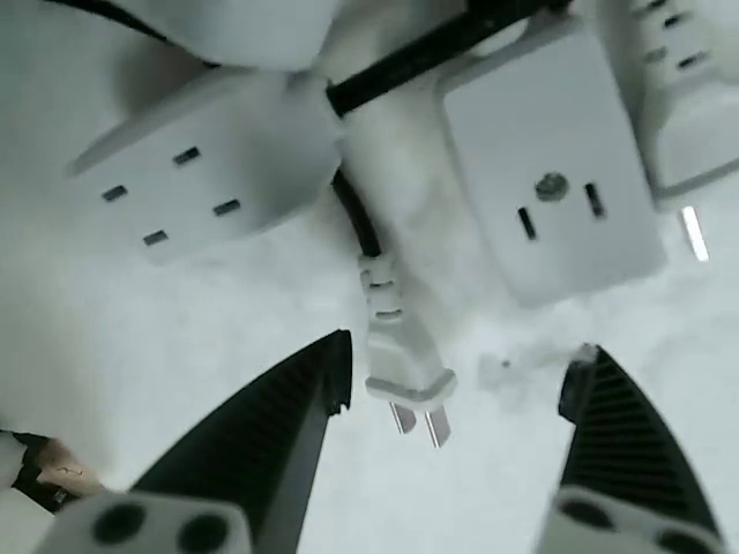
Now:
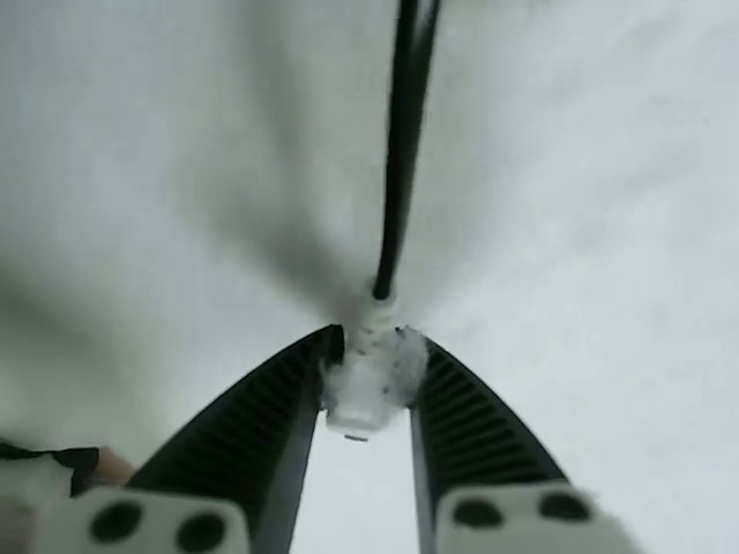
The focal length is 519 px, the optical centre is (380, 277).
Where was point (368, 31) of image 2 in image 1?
[303, 222]
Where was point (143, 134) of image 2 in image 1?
[121, 237]
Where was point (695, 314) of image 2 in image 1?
[511, 453]
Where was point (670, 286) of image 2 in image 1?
[495, 432]
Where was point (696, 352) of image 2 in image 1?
[508, 477]
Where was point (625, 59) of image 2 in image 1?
[482, 289]
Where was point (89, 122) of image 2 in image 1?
[81, 218]
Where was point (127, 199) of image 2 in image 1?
[100, 273]
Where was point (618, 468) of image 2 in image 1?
[442, 535]
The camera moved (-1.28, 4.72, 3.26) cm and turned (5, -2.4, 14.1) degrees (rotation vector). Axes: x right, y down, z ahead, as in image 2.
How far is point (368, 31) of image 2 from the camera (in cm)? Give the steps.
Match in image 1: (303, 222)
Lens distortion: small
Corrected for the turn = (303, 222) rotated by (-5, 2.4, -14.1) degrees = (320, 285)
Shift in y = 285 − 31 = 254 px
Pixels from centre = 285 − 277 = 8 px
Depth = (focal length × move down − pixels from centre × move ahead) / shift = (519 × 4.72 − 8 × 3.26) / 254 = (2449.68 − 26.08) / 254 = 2423.6 / 254 = 9.5 cm
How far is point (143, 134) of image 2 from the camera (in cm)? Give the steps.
Match in image 1: (121, 237)
Lens distortion: small
Corrected for the turn = (121, 237) rotated by (-5, 2.4, -14.1) degrees = (150, 343)
Shift in y = 343 − 134 = 209 px
Pixels from centre = 343 − 277 = 66 px
Depth = (focal length × move down − pixels from centre × move ahead) / shift = (519 × 4.72 − 66 × 3.26) / 209 = (2449.68 − 215.16) / 209 = 2234.52 / 209 = 10.7 cm
